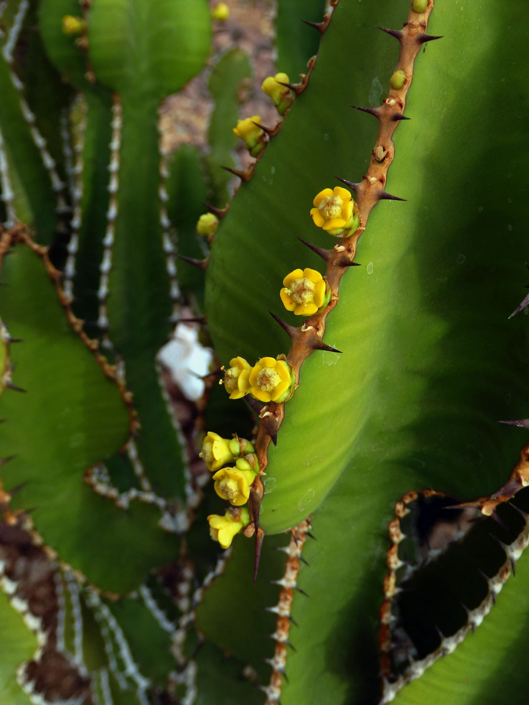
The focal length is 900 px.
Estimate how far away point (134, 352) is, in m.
0.387
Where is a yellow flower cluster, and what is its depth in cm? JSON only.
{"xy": [229, 482], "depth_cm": 18.9}
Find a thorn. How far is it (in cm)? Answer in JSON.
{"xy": [257, 552], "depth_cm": 21.1}
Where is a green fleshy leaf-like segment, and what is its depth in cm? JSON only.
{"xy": [144, 296], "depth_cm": 38.5}
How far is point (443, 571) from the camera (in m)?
0.280
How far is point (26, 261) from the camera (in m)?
0.302
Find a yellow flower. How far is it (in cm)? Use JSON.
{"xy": [304, 292], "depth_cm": 18.6}
